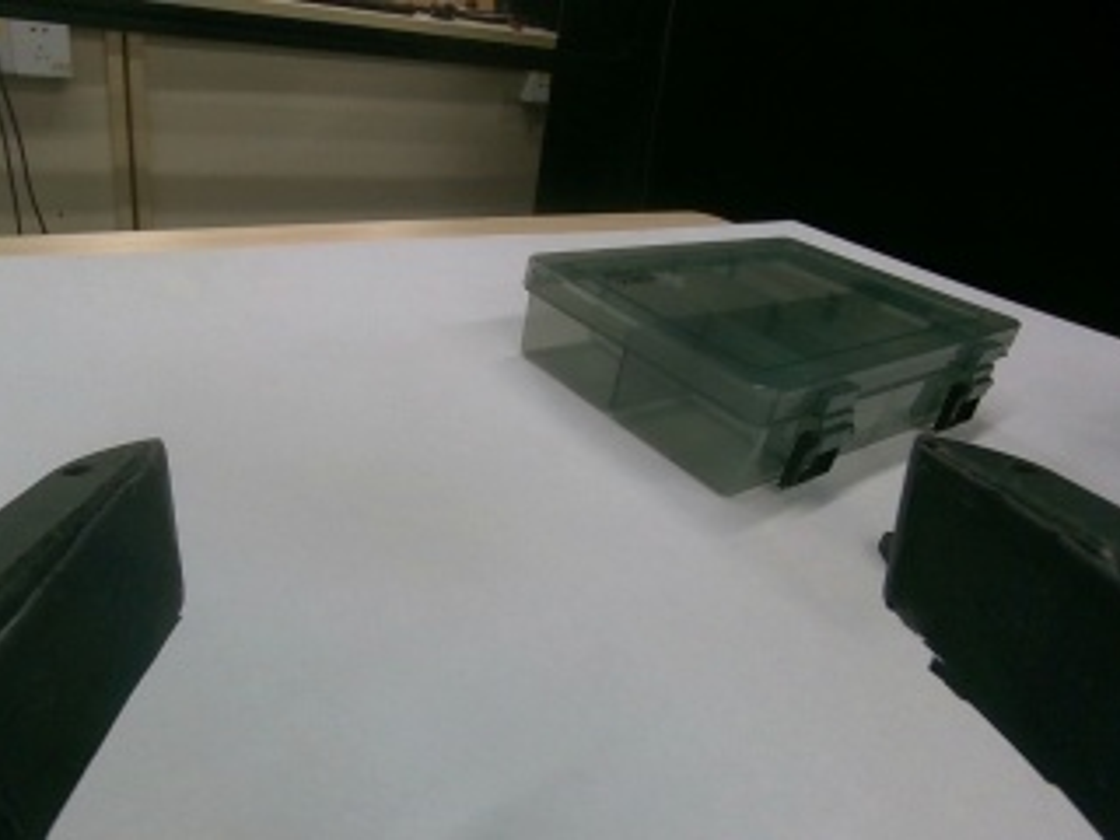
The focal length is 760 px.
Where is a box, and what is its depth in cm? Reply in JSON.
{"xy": [764, 351], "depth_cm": 28.3}
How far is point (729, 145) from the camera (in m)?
1.278
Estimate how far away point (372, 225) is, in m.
0.574
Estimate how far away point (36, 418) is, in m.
0.259
